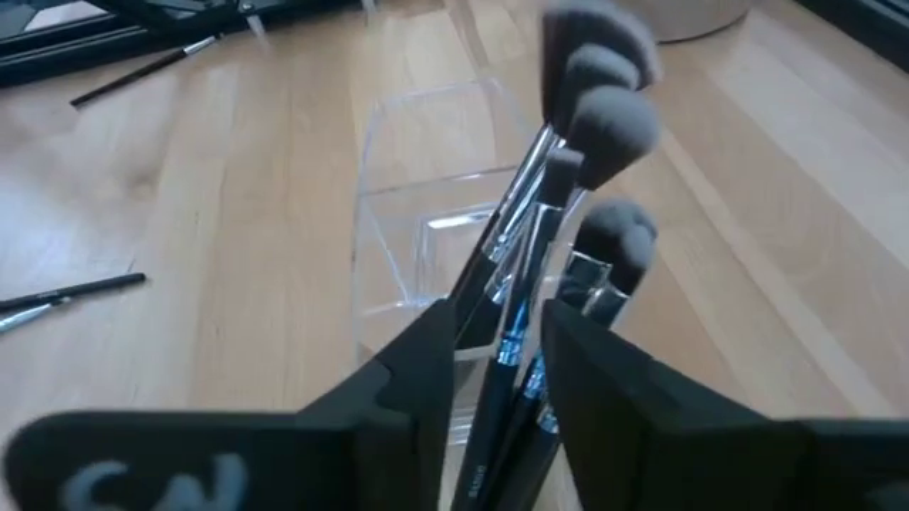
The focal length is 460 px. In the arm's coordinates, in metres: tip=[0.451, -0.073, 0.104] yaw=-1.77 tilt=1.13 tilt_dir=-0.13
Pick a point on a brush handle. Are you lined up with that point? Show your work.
Brush handle: at (49, 297)
Where the gripper would land if it went straight down: (506, 390)
Gap right in the picture ≈ -0.286 m
Gap up in the picture ≈ 0.117 m
Picture right, in the arm's axes = (cos(yaw), sin(yaw)) = (cos(-1.77), sin(-1.77)) = (-0.198, -0.980)
Picture up, in the arm's axes = (-sin(yaw), cos(yaw)) = (0.980, -0.198)
Move = gap right * picture right + gap up * picture up = -0.286 * (-0.198, -0.980) + 0.117 * (0.980, -0.198) = (0.171, 0.257) m
Goal = tip + move = (0.451, -0.073) + (0.171, 0.257) = (0.622, 0.184) m
Distance to move = sqrt(0.171^2 + 0.257^2) = 0.309 m
Lined up (within 0.02 m)? 0.309 >= 0.02, so no
